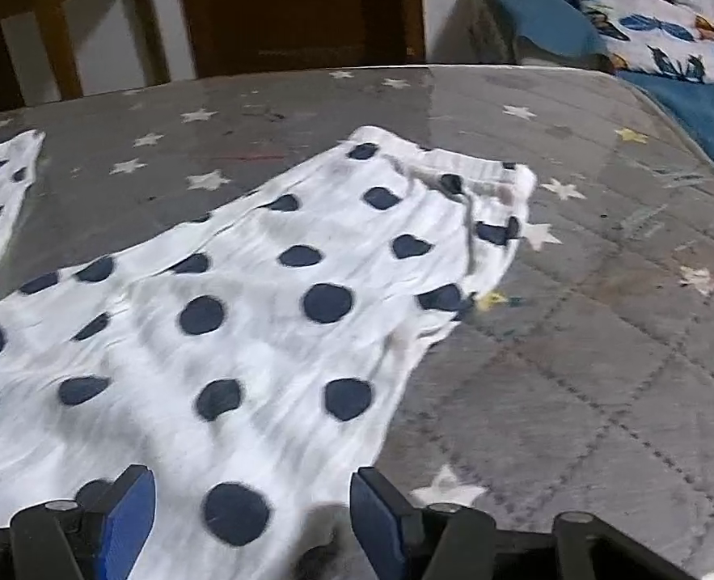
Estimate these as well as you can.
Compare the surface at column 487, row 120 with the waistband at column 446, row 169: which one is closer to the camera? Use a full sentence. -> Measured from the camera, the closer of the surface at column 487, row 120 and the waistband at column 446, row 169 is the waistband at column 446, row 169.
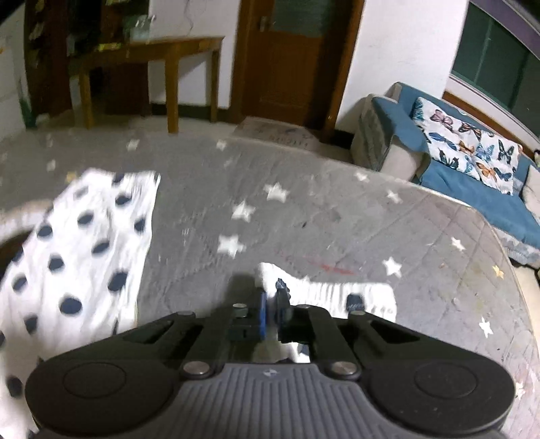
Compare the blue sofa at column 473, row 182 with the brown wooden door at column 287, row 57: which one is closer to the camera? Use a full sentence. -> Measured from the camera, the closer of the blue sofa at column 473, row 182 and the brown wooden door at column 287, row 57 is the blue sofa.
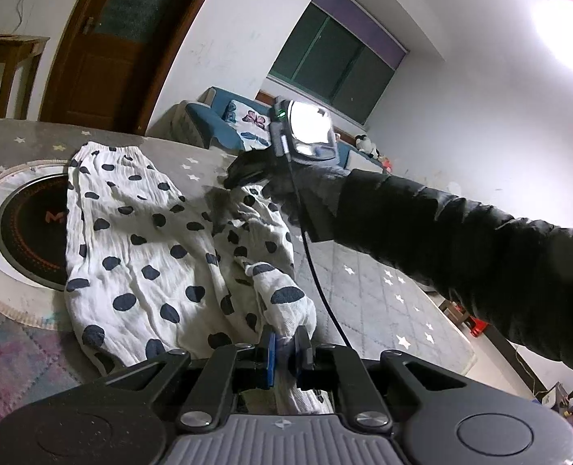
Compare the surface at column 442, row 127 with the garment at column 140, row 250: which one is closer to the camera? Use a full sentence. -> Measured from the camera, the closer of the surface at column 442, row 127 and the garment at column 140, row 250 is the garment at column 140, row 250.
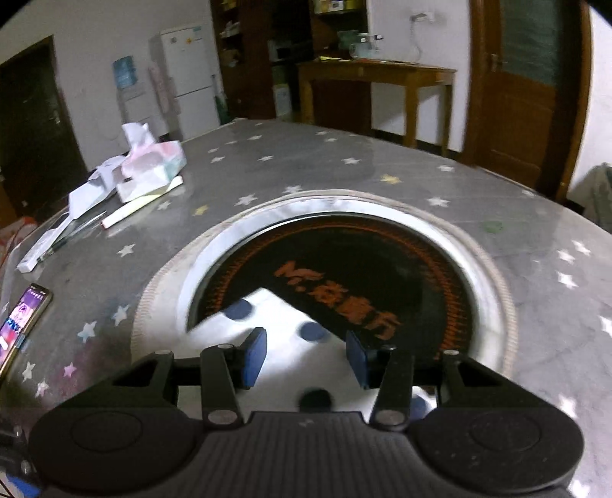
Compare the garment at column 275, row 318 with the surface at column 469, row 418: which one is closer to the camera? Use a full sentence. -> Measured from the camera, the closer of the garment at column 275, row 318 and the surface at column 469, row 418 is the surface at column 469, row 418.
